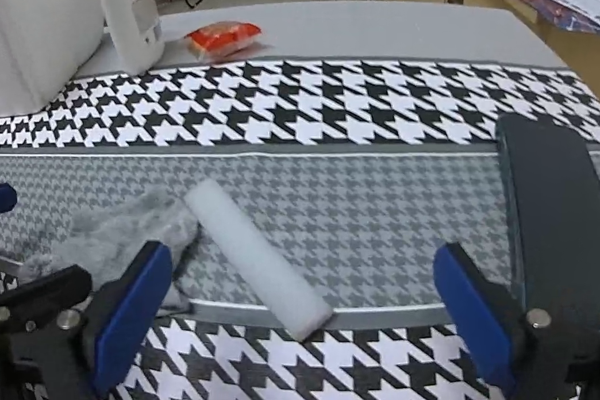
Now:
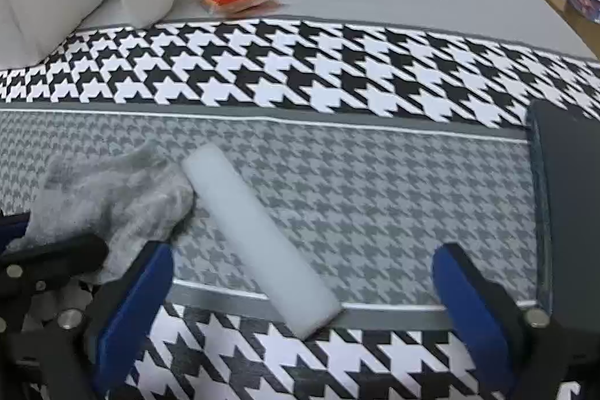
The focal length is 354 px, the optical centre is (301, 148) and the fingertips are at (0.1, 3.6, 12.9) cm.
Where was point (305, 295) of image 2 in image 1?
[300, 304]
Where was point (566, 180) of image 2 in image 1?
[534, 184]
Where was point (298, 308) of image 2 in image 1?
[295, 315]
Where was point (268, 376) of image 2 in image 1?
[272, 376]
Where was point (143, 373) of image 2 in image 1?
[161, 382]
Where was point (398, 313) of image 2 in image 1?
[384, 314]
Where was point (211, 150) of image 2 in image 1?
[210, 184]
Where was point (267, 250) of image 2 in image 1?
[265, 268]
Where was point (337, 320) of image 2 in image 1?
[329, 323]
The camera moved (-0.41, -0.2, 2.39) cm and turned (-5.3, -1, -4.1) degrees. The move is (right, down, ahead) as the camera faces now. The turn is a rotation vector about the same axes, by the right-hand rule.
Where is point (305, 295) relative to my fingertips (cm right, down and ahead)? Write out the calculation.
Same point in image 1: (300, 304)
Lens distortion: too large to triangulate
Depth by eye ≈ 12.6 cm
Right of the camera ≈ 0.1 cm
Down from the camera ≈ 5.6 cm
Offset = (right, down, depth) − fingertips = (0.1, 5.6, 12.6) − (0.1, 3.6, 12.9) = (0.0, 2.0, -0.3) cm
Would closing now pinch that exact spot? maybe
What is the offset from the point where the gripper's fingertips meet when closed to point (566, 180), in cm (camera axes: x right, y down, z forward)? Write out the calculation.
Same point in image 1: (534, 184)
Lens distortion: too large to triangulate
Depth by eye ≈ 15.2 cm
Right of the camera ≈ 14.4 cm
Down from the camera ≈ 1.8 cm
Offset = (right, down, depth) − fingertips = (14.4, 1.8, 15.2) − (0.1, 3.6, 12.9) = (14.3, -1.8, 2.3) cm
Would closing now pinch that exact spot? no
